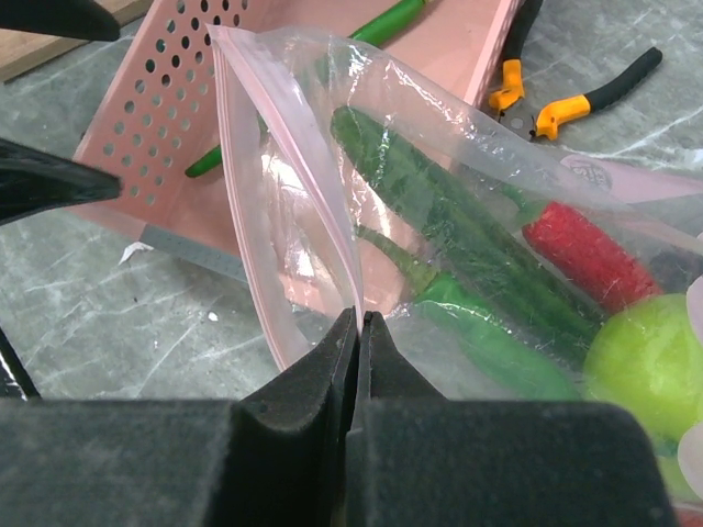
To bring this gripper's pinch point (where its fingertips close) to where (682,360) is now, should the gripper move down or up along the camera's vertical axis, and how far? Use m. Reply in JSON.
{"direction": "down", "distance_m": 0.020}

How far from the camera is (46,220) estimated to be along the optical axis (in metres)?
0.389

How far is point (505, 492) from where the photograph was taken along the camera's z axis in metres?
0.029

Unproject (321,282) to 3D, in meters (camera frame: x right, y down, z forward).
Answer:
(-0.010, 0.007, 0.169)

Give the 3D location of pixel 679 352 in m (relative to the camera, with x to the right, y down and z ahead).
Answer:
(0.129, 0.035, 0.179)

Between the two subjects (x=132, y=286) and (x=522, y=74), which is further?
(x=132, y=286)

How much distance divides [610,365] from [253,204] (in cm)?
15.9

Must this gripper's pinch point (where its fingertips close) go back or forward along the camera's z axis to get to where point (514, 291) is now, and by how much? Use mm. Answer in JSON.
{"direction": "forward", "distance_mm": 56}

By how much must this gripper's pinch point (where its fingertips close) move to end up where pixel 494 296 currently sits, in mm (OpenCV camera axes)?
(60, -3, 58)

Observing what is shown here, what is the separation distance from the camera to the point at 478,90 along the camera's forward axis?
237 millimetres

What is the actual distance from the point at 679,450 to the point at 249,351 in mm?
244

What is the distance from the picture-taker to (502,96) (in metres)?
0.304

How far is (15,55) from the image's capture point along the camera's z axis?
1.371 feet

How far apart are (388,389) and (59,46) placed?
0.468 m

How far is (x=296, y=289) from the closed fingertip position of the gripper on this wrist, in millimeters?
32

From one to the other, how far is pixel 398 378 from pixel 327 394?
1.5cm

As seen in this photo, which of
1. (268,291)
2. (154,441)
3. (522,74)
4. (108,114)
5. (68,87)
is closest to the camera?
(154,441)

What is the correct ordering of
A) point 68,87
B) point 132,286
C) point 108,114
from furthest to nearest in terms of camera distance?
1. point 68,87
2. point 132,286
3. point 108,114

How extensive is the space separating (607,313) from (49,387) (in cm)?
36.9

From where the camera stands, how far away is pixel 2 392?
36.1 cm

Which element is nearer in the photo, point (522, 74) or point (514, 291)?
point (514, 291)

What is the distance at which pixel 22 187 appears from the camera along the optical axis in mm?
188

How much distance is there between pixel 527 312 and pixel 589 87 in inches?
7.48

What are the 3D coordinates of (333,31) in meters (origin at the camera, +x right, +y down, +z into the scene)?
(-0.013, -0.177, 0.362)

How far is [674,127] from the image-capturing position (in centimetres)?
28.8

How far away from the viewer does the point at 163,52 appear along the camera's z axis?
1.018 feet

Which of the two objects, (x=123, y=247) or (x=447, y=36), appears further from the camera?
(x=123, y=247)
